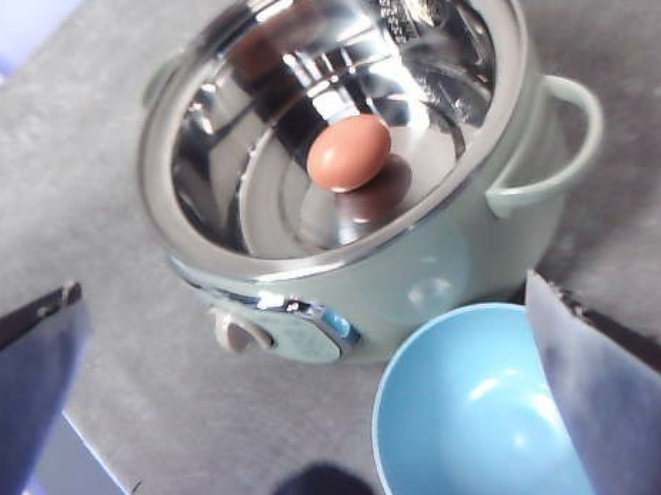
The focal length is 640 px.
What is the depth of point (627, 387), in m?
0.100
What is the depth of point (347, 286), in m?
0.303
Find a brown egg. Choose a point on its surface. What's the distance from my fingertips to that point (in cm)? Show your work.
Where the fingertips would meet: at (313, 300), depth ≈ 13.4 cm
Brown egg: at (349, 153), depth ≈ 38.8 cm
Ahead = object depth - fingertip depth = 38.8 - 13.4 = 25.4 cm
Right of the fingertips ≈ 2.1 cm
Down from the fingertips ≈ -4.0 cm
Straight-line distance = √(ahead² + right² + down²) = √(25.4² + 2.1² + (-4.0)²) = 25.8 cm
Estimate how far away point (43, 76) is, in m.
0.774
